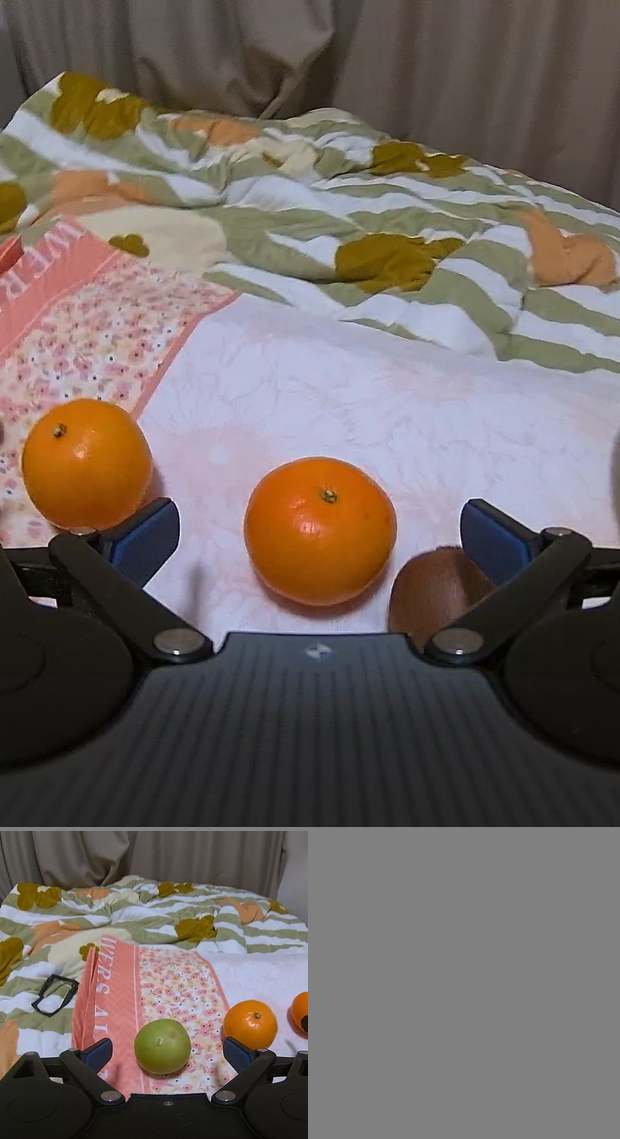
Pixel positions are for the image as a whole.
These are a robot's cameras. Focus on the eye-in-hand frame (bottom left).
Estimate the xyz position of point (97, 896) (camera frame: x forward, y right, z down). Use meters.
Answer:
(0.836, -0.274, -0.422)

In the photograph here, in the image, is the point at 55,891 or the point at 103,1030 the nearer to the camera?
the point at 103,1030

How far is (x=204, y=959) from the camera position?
30.8 centimetres

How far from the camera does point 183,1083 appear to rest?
16.8cm

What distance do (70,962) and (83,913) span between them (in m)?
0.303

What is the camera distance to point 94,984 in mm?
244

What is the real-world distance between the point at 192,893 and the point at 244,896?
32.9cm

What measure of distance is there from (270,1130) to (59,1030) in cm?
46.9

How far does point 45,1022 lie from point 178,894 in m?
0.888

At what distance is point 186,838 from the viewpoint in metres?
0.995

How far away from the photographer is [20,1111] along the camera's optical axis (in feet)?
0.141

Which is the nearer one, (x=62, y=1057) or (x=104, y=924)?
(x=62, y=1057)

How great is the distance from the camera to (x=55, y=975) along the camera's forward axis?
21.35 inches

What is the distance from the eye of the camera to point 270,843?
935mm

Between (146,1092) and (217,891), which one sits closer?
(146,1092)

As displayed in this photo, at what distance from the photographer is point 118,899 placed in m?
0.793

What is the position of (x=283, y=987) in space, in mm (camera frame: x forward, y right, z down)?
(253, 199, 2)

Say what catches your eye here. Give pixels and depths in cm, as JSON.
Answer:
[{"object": "orange", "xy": [250, 1024], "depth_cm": 16.4}, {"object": "pink floral towel", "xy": [168, 981], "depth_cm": 26.2}, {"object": "green fruit", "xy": [162, 1046], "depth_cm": 15.4}]
